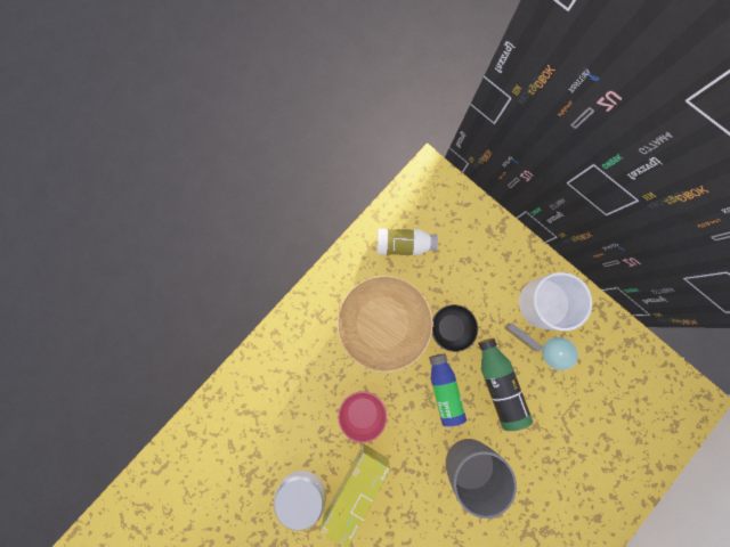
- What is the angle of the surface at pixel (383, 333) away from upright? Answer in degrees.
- Around 90°.
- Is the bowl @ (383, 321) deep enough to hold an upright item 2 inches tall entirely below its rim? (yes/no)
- Yes.
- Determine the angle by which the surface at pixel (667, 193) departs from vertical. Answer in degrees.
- Around 0°.
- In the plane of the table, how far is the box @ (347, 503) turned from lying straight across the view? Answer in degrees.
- Around 60°.
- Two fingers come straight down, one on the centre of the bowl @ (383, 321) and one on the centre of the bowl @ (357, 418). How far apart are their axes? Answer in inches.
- Around 6 inches.
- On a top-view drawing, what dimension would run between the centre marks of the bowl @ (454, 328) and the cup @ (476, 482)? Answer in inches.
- Around 9 inches.
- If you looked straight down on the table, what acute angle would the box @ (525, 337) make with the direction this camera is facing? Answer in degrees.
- Around 53°.
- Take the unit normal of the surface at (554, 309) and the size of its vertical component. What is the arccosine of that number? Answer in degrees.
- Around 0°.
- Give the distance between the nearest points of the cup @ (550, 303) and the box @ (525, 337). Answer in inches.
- Around 1 inch.
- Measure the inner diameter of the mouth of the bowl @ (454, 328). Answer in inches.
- Around 3 inches.
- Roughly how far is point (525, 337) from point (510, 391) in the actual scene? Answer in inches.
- Around 4 inches.
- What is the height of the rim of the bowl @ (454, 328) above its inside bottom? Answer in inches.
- Around 1 inch.
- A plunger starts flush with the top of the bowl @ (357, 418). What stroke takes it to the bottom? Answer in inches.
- Around 1 inch.
